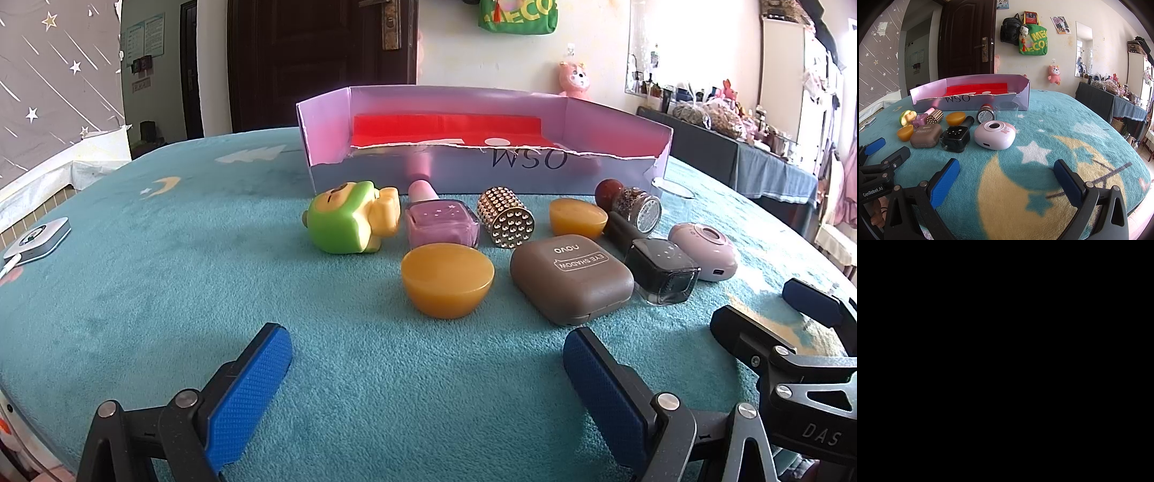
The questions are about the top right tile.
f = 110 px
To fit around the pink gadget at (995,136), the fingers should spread 2.0 in.
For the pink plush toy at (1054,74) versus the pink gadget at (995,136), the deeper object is the pink plush toy.
